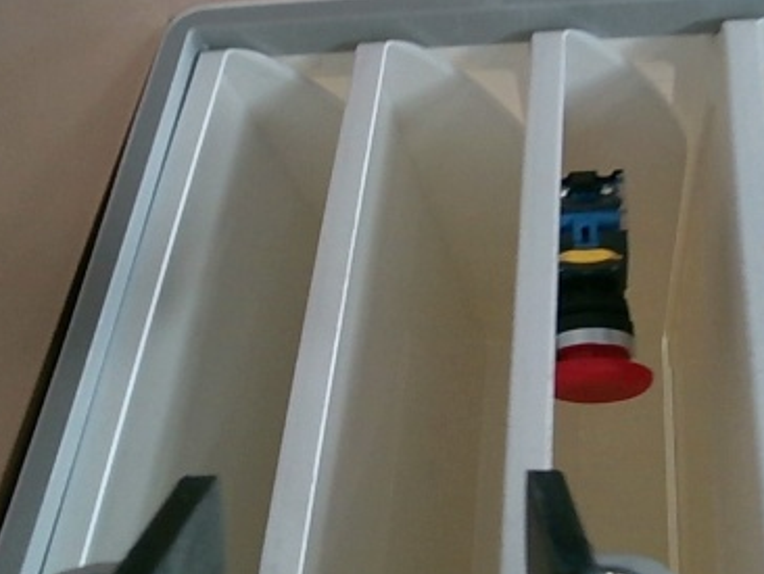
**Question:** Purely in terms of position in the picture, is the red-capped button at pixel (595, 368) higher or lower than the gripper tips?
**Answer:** higher

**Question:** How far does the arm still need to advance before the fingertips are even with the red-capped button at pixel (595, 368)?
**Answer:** 97 millimetres

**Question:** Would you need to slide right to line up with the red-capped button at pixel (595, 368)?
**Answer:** yes

